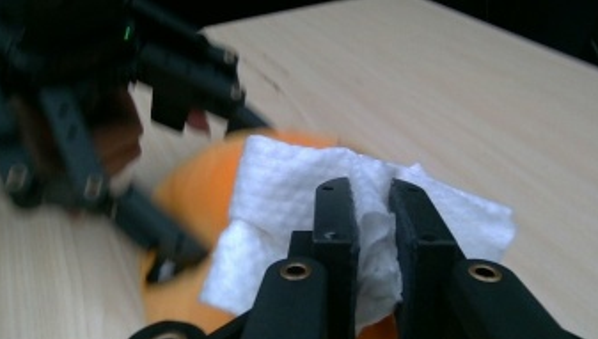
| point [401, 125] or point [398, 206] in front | point [398, 206] |
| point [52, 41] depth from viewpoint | 6.4in |
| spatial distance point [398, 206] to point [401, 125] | 10.6in |
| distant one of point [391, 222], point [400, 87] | point [400, 87] |
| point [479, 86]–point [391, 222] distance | 14.3in |
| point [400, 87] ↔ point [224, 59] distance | 9.8in |
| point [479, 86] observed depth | 15.6in |
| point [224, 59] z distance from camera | 7.5in |
